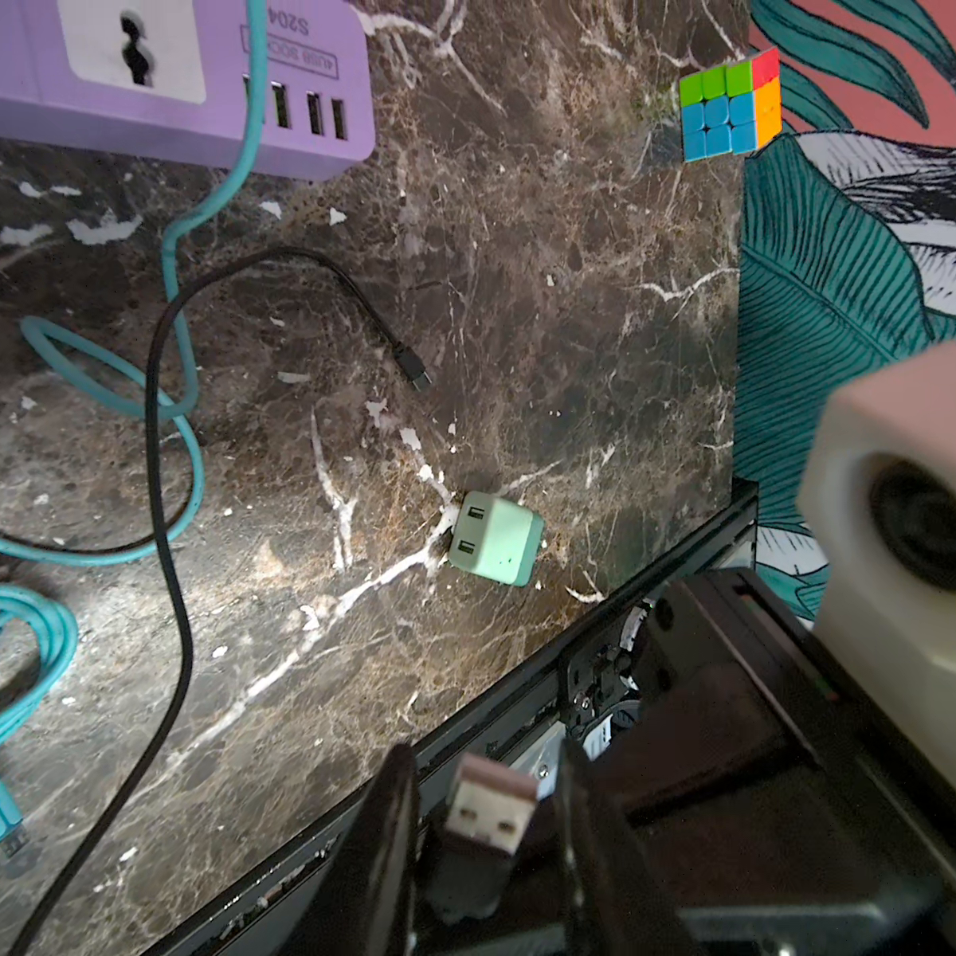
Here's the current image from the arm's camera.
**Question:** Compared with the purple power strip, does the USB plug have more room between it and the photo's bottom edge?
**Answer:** no

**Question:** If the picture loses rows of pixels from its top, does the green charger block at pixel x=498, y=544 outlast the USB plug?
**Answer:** no

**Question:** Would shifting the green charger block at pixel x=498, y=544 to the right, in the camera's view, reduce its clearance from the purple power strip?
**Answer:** no

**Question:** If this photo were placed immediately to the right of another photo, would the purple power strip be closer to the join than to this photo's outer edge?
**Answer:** yes

